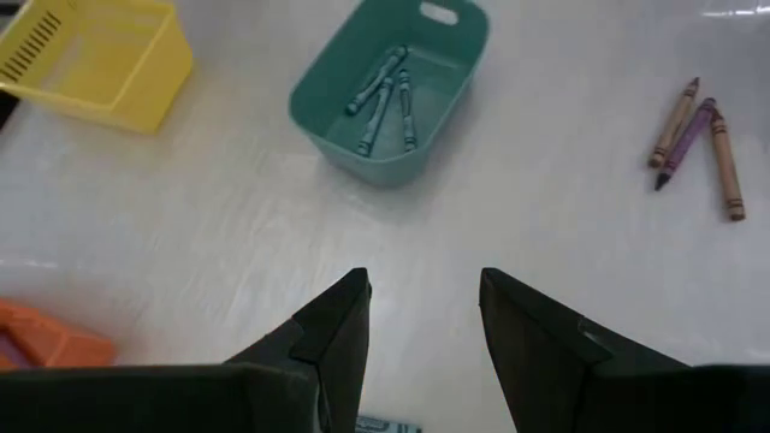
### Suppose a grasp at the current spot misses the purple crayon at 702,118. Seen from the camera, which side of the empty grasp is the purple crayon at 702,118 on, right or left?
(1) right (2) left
(1) right

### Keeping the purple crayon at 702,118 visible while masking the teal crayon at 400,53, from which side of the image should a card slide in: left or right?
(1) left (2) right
(1) left

